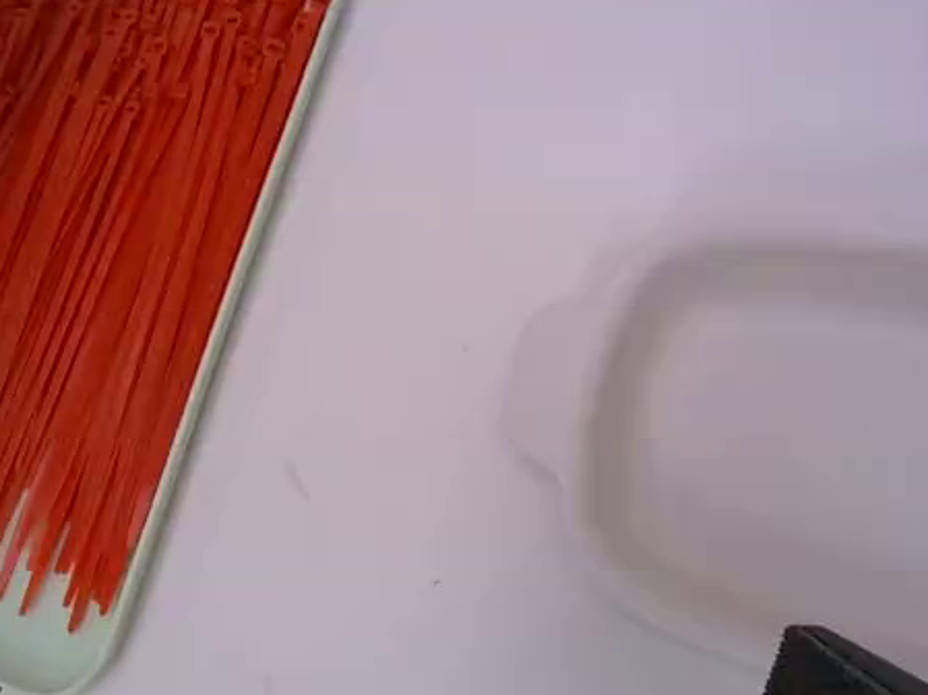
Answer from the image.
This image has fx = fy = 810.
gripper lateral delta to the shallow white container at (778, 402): right 14.4 centimetres
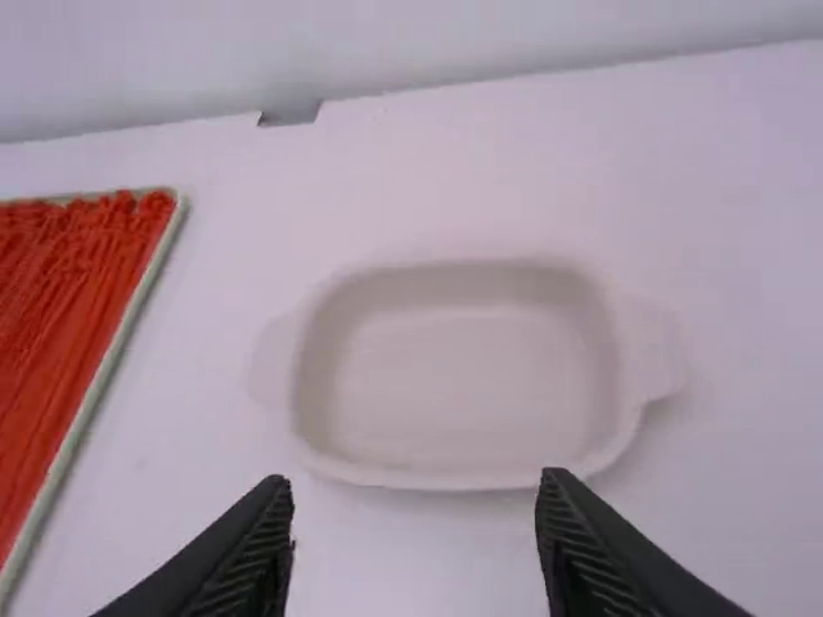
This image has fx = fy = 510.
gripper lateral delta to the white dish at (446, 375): right 1.9 centimetres
